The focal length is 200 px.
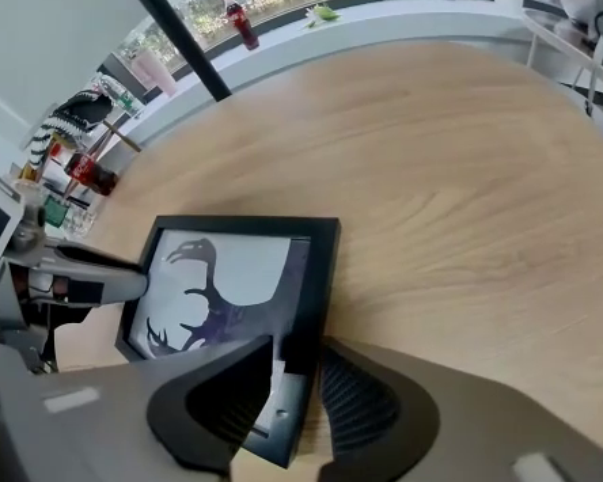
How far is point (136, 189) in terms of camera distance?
0.947 ft

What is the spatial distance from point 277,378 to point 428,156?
178mm

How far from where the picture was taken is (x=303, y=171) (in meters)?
0.17

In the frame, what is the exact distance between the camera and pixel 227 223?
16.0 centimetres

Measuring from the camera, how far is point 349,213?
0.14 meters

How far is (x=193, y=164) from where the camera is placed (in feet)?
0.78

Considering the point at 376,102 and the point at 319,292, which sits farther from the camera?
the point at 376,102

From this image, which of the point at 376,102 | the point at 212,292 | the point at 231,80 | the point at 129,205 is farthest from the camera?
the point at 231,80

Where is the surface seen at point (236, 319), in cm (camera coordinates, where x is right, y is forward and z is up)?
(-4.2, 12.5, -5.1)

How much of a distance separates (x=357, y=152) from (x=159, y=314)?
21.7cm

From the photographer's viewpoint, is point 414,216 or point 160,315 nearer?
point 414,216

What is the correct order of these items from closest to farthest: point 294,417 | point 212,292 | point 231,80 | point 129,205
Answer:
point 294,417
point 212,292
point 129,205
point 231,80

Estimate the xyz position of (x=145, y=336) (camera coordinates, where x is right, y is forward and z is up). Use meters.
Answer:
(-0.145, 0.154, -0.089)

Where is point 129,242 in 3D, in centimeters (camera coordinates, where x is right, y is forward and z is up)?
(-23.4, 23.1, -0.2)

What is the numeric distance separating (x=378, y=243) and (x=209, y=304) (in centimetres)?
12.2

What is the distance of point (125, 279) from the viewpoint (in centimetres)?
15.5

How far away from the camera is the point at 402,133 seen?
5.74 inches

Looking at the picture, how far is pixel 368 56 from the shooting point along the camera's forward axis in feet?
0.70

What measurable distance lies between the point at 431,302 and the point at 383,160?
104 mm

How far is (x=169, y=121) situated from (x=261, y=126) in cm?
92.4

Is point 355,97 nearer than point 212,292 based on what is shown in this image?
No

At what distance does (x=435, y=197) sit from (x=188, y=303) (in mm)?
193

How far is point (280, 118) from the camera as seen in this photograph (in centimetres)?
20.8
